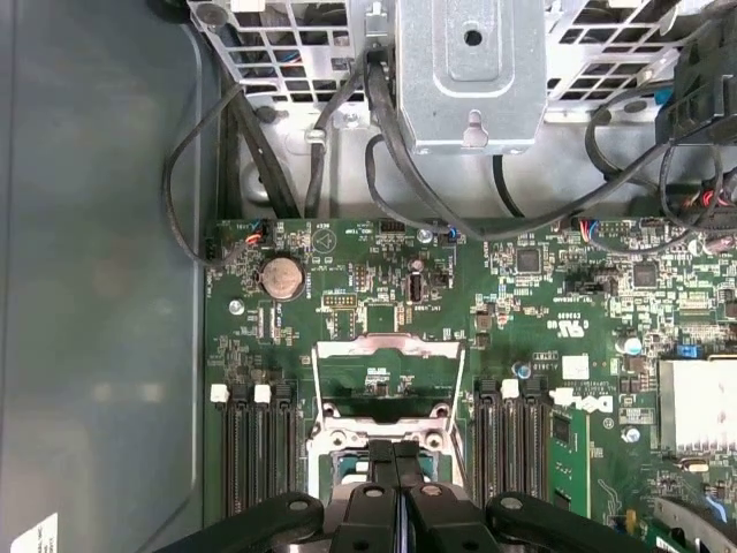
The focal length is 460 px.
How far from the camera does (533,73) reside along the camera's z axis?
149 mm

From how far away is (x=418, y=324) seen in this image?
22.8 centimetres

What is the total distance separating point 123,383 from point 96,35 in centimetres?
11.6

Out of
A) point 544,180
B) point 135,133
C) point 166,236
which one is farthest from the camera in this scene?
point 544,180

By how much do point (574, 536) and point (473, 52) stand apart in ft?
0.46

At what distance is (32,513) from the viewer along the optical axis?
4.59 inches

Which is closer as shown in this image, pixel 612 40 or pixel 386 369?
pixel 612 40

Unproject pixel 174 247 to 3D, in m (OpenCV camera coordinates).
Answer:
(-0.084, -0.015, 0.201)

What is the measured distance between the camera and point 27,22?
11.6cm

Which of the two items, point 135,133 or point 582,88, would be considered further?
point 582,88

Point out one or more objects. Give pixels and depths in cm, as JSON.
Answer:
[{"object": "green circuit board", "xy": [346, 289], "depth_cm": 22.9}]

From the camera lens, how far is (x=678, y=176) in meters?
0.24

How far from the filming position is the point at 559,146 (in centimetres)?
24.4

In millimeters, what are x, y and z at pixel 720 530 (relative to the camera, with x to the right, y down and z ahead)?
(131, 92, 168)

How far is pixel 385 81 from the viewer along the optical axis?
0.17 m

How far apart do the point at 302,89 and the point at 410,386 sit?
15.6 centimetres

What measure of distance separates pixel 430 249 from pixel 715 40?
0.14 m

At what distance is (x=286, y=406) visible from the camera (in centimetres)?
22.0
